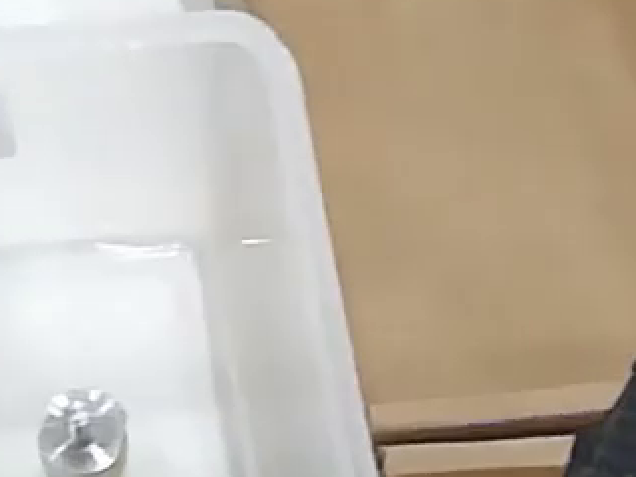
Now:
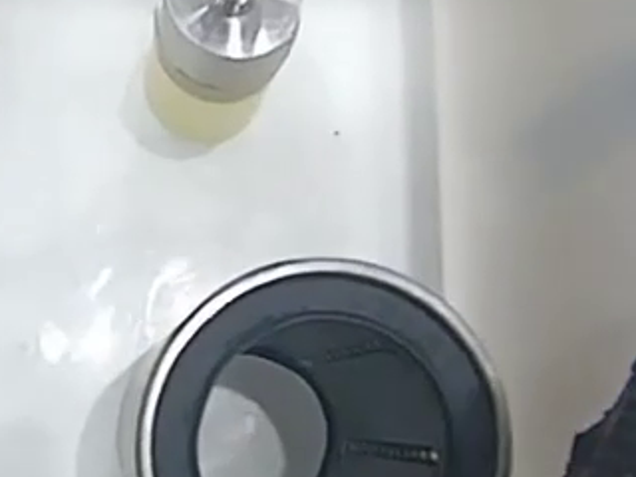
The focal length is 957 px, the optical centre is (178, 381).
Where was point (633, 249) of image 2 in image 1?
out of view
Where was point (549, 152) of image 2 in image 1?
out of view
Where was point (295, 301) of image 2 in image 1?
out of view
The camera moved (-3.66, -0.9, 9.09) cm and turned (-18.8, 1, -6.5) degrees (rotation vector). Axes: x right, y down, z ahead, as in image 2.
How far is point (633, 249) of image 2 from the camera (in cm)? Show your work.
Same point in image 1: out of view, so can't triangulate
Estimated depth ≈ 13.6 cm
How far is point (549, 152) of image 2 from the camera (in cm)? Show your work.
Same point in image 1: out of view, so can't triangulate
Estimated depth ≈ 16.1 cm
